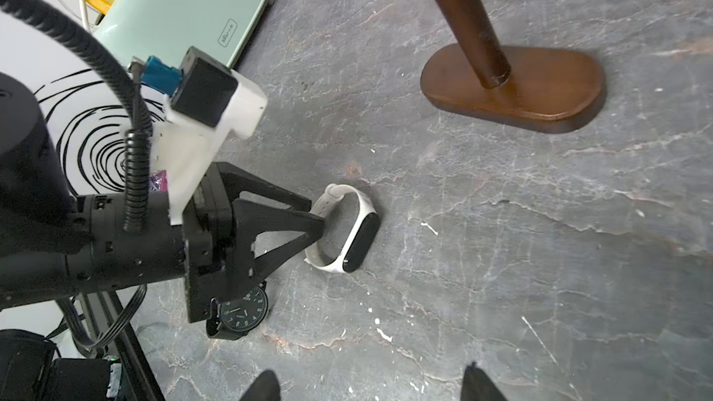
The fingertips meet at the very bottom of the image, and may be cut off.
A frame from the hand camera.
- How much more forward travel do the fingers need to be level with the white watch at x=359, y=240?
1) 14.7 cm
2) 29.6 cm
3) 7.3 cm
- 1
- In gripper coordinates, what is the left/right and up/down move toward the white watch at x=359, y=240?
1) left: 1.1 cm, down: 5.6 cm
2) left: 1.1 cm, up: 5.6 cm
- 1
